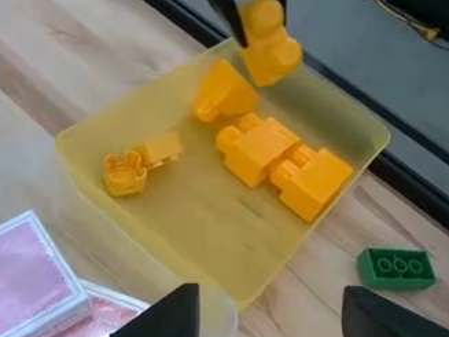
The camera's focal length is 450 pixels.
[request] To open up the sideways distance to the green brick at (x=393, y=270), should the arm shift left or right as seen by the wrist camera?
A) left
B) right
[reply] A
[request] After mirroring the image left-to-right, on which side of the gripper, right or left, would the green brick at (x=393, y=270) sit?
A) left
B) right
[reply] A
